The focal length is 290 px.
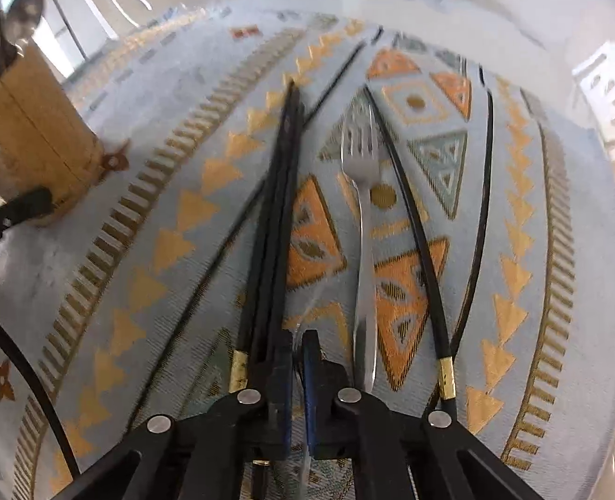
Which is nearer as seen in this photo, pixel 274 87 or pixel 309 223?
pixel 309 223

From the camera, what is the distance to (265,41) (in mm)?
229

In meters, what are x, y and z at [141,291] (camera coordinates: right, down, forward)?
(-0.089, 0.021, 0.135)

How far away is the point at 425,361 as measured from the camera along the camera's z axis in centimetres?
12.2

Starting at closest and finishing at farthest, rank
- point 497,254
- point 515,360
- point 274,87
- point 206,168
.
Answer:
point 515,360
point 497,254
point 206,168
point 274,87

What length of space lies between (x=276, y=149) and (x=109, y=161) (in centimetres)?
13.0

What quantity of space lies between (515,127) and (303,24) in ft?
0.849

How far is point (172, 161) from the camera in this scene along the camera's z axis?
16.9 centimetres

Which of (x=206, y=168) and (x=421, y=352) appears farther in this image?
(x=206, y=168)

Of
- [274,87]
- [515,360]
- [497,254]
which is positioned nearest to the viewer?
[515,360]

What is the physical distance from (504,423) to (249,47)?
13.78 inches

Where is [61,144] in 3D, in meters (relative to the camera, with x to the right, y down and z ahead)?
(-0.161, -0.074, 0.130)

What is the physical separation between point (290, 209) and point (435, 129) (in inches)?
4.87

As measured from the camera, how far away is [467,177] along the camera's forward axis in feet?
0.537

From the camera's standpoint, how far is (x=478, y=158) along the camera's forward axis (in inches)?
6.70

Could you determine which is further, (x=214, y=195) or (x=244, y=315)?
(x=214, y=195)

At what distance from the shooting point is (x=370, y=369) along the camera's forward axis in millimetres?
121

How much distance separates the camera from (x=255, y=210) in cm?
15.4

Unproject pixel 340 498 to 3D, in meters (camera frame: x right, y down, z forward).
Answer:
(0.018, 0.115, 0.096)

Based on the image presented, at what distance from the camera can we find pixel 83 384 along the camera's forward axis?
4.44 inches

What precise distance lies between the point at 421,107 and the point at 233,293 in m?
0.187

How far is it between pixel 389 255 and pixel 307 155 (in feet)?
0.253

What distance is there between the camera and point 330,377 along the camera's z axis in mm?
84
